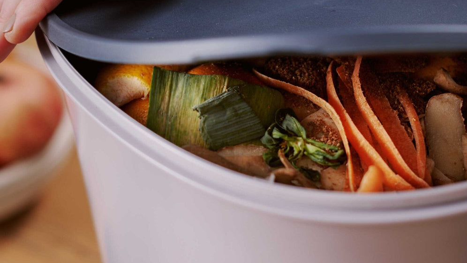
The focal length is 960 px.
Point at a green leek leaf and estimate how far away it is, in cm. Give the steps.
Location: (193, 95)
Edges: (148, 106), (282, 96)
Apparent span = √((282 − 148)² + (106 − 96)²) = 134 px
True span ≈ 7.6 cm
Distance = focal length × true span / apparent span = 960 × 7.6 / 134 = 54.4 cm
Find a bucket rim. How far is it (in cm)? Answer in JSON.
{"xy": [291, 194], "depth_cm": 46.7}
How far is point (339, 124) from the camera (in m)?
0.539
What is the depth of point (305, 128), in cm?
55.9
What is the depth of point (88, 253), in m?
0.790
